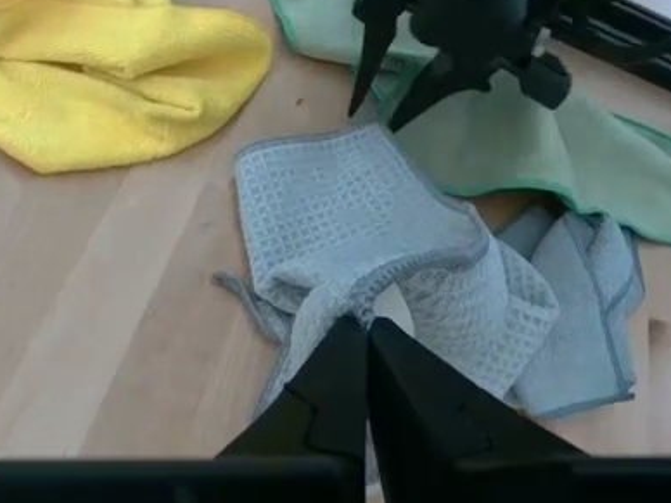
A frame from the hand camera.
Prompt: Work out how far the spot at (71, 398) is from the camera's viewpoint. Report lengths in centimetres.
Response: 28.4cm

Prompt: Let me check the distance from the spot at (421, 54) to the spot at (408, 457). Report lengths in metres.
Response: 0.369m

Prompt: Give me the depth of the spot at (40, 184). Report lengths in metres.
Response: 0.325m

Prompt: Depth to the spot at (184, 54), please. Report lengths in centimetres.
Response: 35.3cm

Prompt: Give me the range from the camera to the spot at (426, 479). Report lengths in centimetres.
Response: 6.7cm

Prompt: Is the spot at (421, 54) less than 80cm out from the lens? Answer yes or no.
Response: yes

